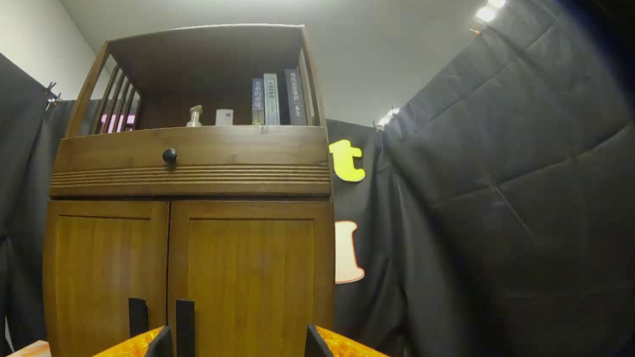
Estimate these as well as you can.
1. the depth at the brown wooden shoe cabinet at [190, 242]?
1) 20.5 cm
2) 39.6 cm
2
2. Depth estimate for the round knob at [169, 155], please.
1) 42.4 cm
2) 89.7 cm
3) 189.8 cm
1
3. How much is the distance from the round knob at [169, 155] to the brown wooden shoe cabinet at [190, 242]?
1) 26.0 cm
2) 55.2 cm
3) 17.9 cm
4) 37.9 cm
3
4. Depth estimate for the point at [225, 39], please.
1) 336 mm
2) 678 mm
2
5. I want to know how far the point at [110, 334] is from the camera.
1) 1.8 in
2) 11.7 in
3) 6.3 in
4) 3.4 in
2
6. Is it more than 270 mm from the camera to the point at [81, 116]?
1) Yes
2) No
1
